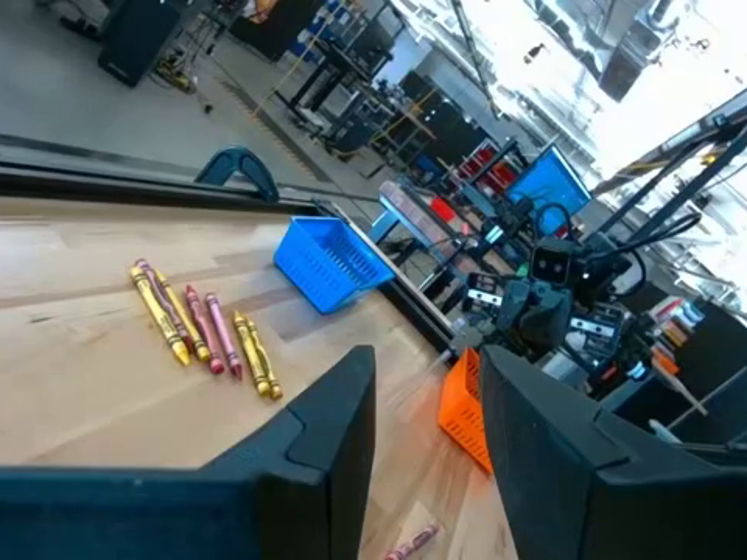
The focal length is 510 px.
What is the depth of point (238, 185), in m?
0.67
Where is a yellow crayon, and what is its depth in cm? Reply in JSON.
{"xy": [140, 279], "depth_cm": 37.3}
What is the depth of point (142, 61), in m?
3.00
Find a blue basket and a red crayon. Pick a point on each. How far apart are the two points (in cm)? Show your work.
Blue basket: at (324, 257), depth ≈ 54.8 cm
Red crayon: at (217, 366), depth ≈ 36.5 cm
Offset in the image plane ≈ 10.4 cm
Depth offset = 54.8 − 36.5 = 18.3 cm
Straight-line distance = √(offset in the image plane² + depth offset²) = √(10.4² + 18.3²) = 21.0 cm
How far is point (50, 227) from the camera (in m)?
0.35
